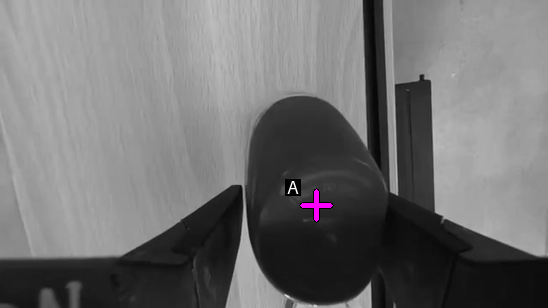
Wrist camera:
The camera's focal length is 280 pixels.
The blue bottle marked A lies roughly 3.5 cm from the fingertips.
